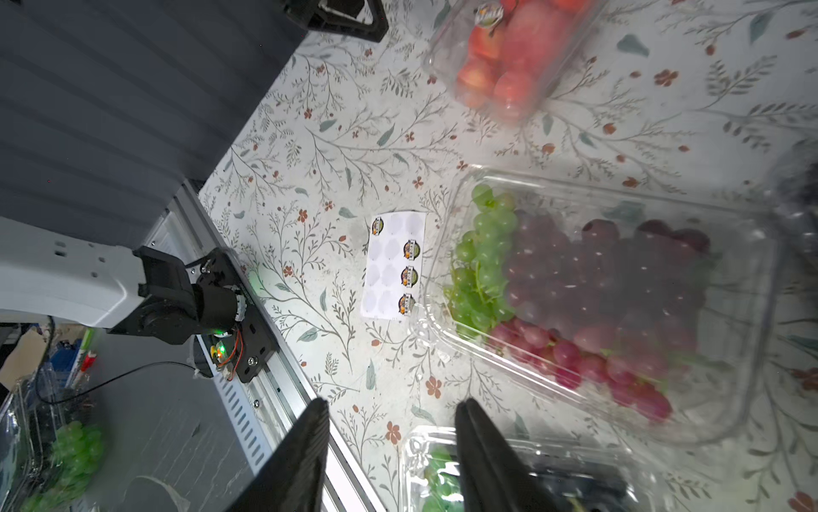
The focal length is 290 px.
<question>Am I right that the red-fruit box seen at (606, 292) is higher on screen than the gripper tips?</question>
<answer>Yes.</answer>
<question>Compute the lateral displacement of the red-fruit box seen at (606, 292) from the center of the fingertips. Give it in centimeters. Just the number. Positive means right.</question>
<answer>14.6</answer>
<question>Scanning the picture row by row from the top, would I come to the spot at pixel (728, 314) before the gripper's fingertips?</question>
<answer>Yes.</answer>
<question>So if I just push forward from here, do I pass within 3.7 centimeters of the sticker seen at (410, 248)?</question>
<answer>No.</answer>
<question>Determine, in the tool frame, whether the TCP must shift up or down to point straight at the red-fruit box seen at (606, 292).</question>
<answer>down</answer>
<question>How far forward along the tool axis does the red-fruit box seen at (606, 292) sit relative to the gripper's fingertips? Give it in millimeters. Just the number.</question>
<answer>106</answer>
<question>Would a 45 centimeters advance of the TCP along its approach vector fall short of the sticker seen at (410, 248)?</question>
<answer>No.</answer>
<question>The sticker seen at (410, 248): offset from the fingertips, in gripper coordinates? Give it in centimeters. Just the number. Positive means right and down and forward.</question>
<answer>(1.3, 5.7, 23.7)</answer>
